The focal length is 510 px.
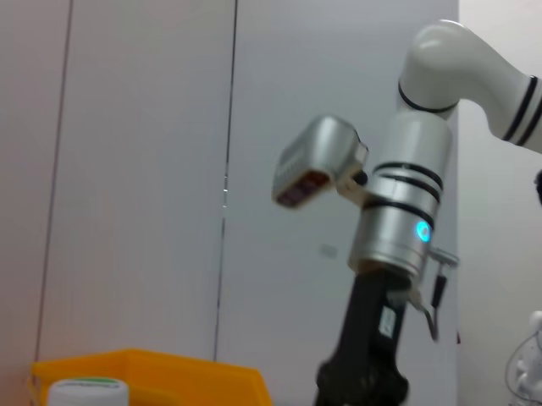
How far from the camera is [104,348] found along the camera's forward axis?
0.658 m

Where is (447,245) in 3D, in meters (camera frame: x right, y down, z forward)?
(0.289, 0.065, 0.823)

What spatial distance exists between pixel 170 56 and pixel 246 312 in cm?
44.9

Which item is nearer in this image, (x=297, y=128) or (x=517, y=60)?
(x=297, y=128)

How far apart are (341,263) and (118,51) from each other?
0.478 metres

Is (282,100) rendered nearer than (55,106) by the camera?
No

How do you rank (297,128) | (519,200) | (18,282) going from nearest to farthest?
(18,282), (297,128), (519,200)

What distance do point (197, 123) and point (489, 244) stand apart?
66.90 inches

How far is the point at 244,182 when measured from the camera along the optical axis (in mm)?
942

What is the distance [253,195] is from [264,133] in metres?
0.117

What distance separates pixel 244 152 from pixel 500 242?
1.600 metres

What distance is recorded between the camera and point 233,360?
0.909 m

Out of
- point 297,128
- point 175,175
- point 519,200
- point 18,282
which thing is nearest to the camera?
point 18,282

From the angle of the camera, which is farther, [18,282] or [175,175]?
[175,175]

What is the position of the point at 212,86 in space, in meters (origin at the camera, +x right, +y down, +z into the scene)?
(-0.095, -0.211, 0.916)

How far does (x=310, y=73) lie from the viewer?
934mm

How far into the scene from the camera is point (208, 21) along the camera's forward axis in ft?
2.976

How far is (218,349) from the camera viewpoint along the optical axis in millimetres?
921

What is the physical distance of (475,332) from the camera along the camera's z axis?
6.953ft

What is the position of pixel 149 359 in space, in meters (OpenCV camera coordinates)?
(-0.137, 0.184, 0.614)

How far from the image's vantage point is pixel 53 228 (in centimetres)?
58.1

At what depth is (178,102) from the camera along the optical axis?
0.816 m

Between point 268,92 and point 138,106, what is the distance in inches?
11.86
